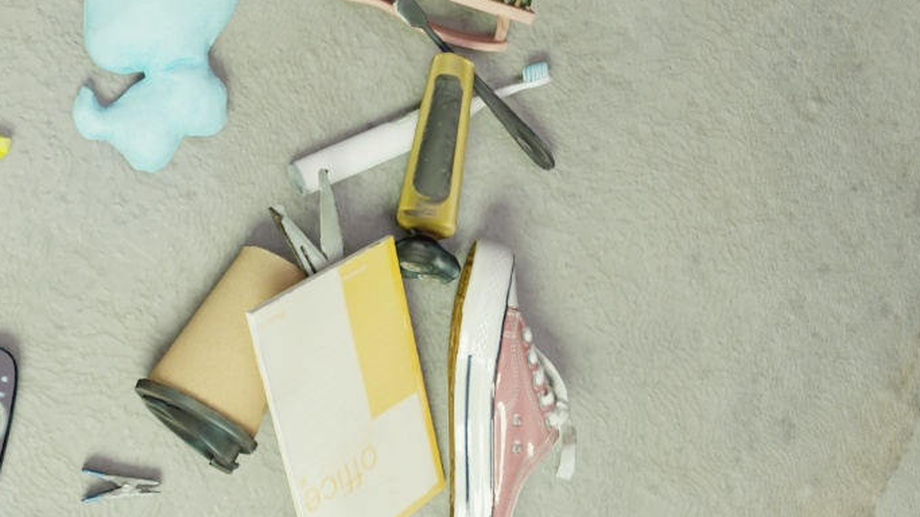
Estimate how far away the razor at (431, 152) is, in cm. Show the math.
Opposite edges: (445, 50), (428, 279)
Actual size across the view ~ 16.5 cm
Apparent size = sqrt((445 - 428)**2 + (279 - 50)**2) = 230 px
Focal length ~ 1240 px
Distance from the camera = focal length * actual size / apparent size = 1240 * 16.5 / 230 = 89.0 cm
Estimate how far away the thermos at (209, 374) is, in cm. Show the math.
Opposite edges: (301, 270), (174, 434)
Actual size across the view ~ 14.3 cm
Apparent size = sqrt((301 - 174)**2 + (434 - 270)**2) = 207 px
Distance from the camera = focal length * actual size / apparent size = 1240 * 14.3 / 207 = 85.7 cm
